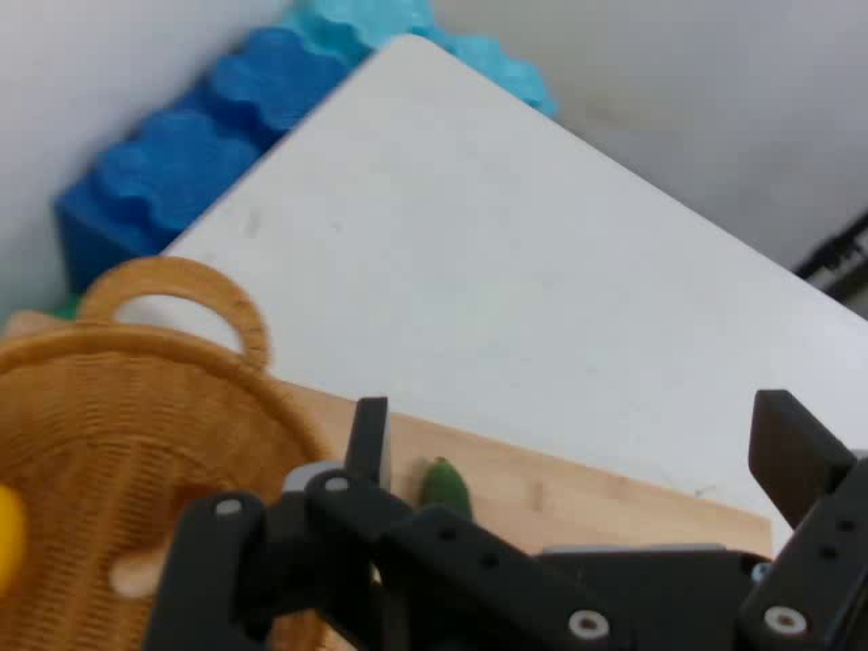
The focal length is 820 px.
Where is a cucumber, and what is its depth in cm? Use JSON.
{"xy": [444, 488], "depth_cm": 51.4}
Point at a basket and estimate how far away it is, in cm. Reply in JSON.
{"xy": [118, 412], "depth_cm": 49.2}
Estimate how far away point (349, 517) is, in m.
0.126
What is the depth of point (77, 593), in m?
0.461
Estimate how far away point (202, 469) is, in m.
0.505
